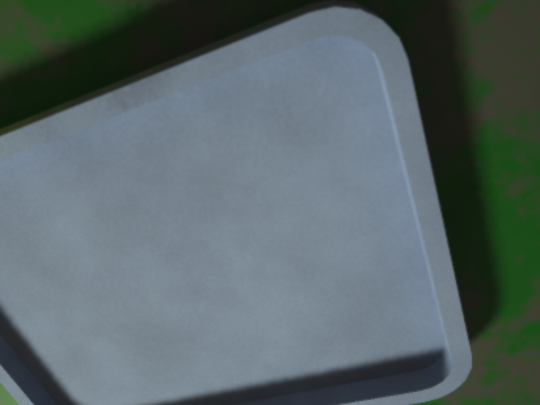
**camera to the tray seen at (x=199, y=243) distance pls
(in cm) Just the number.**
14.4

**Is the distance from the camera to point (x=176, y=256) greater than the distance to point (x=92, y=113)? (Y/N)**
Y

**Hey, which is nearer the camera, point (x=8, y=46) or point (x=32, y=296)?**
point (x=8, y=46)

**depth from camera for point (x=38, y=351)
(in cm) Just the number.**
16.8

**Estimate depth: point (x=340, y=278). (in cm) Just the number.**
15.0

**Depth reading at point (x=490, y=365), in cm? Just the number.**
16.9

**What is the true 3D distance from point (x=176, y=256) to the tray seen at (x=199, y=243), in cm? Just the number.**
0.9

